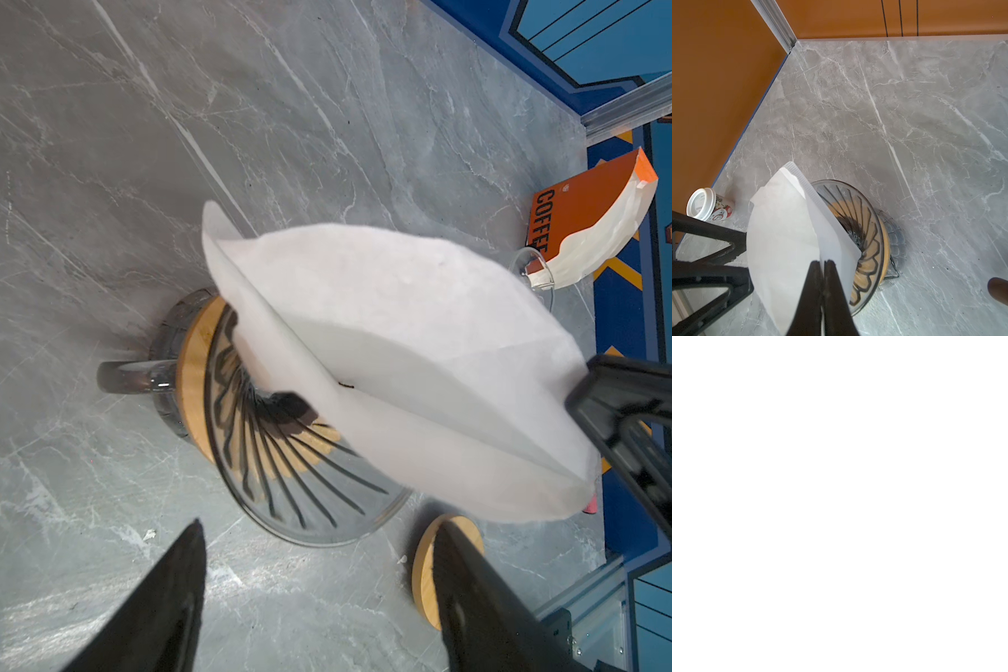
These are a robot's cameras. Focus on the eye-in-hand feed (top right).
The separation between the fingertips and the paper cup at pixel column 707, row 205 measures 39cm.
